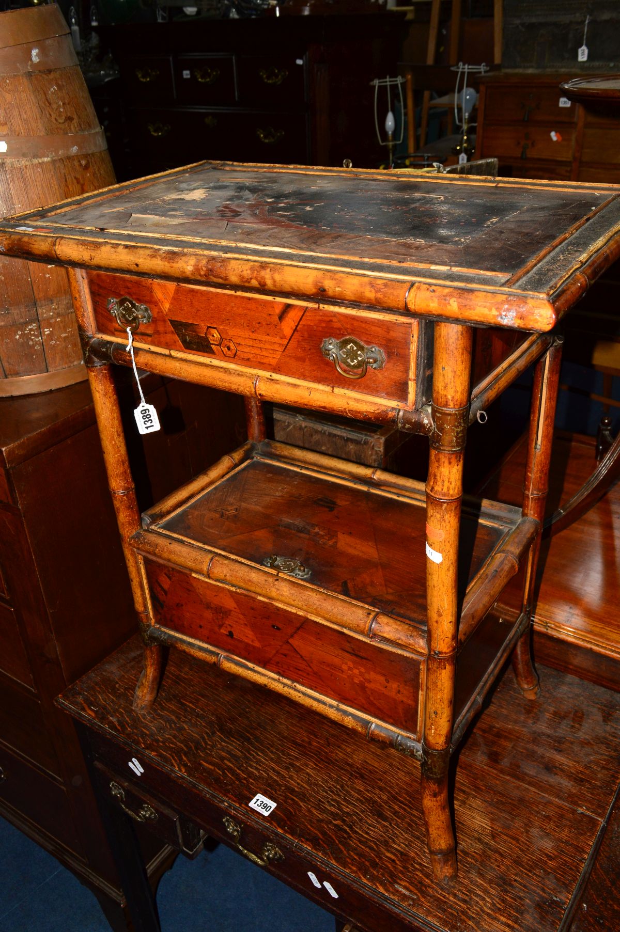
The overall length of the bamboo leg at <445, 584> works out to 0.6 meters.
When the brass drawer handle at <353, 356> is compared to the lower shelf, the one with the greater longest dimension is the lower shelf.
Setting the single drawer at <267, 334> against the string on tag at <142, 407>, the bigger one is the single drawer.
